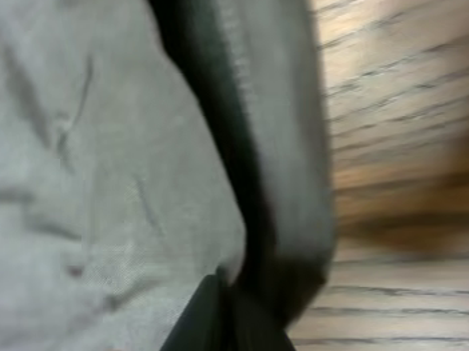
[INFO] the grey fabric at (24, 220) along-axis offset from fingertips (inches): 2
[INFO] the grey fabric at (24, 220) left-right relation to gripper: left
